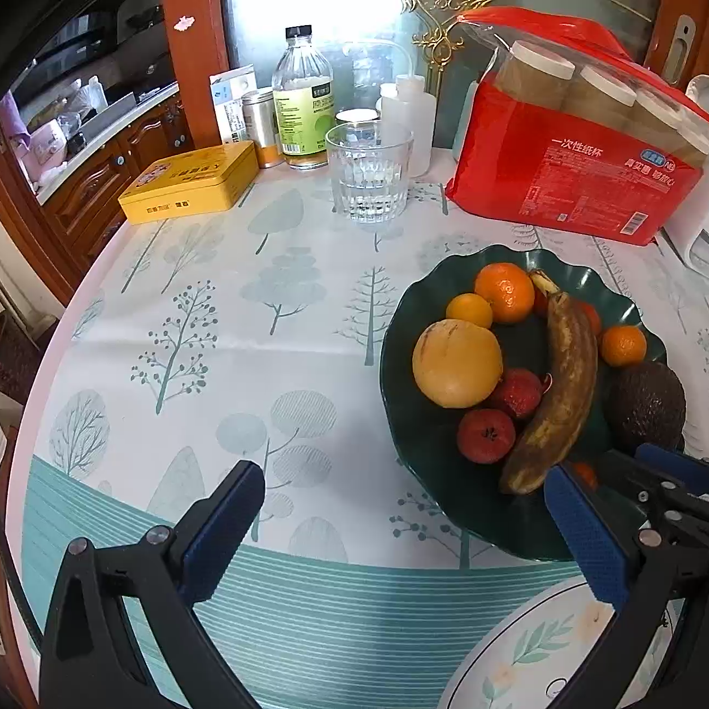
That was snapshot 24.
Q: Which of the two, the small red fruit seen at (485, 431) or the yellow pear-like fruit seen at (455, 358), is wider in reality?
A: the yellow pear-like fruit
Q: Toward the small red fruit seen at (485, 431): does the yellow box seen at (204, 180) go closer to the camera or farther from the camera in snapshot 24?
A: closer
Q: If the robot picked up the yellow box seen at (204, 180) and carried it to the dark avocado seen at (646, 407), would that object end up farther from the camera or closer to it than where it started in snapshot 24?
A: closer
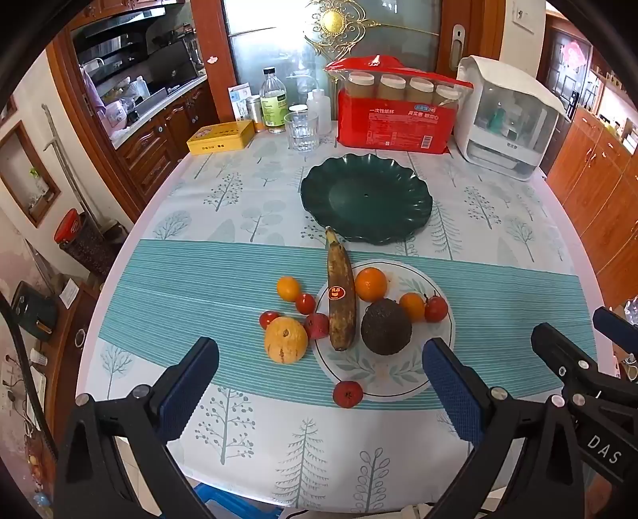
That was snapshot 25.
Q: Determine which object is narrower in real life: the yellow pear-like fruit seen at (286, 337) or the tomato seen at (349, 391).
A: the tomato
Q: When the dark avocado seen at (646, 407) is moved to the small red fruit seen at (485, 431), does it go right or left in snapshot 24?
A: left
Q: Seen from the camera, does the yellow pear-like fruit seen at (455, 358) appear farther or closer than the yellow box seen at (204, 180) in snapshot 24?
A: closer
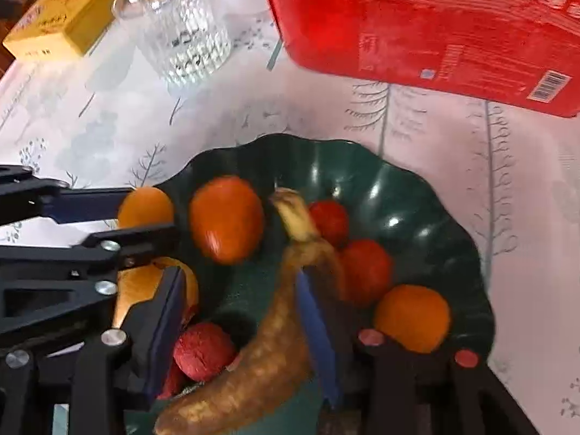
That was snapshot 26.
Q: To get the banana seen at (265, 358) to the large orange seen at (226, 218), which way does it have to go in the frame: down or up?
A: up
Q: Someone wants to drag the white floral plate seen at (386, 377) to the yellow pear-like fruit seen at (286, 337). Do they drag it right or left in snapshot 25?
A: left
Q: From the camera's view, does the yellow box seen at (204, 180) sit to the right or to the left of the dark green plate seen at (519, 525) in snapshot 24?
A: left
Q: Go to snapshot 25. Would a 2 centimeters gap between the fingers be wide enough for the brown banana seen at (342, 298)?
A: no
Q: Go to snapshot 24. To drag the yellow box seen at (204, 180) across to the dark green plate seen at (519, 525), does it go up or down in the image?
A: down
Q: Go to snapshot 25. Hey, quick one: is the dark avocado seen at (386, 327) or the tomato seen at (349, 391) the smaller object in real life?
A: the tomato
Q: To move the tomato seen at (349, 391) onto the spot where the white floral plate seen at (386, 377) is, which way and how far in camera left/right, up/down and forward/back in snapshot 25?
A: right: 5.1 centimeters, up: 0.1 centimeters, forward: 3.0 centimeters
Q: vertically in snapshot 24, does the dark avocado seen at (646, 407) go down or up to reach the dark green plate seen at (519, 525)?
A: down
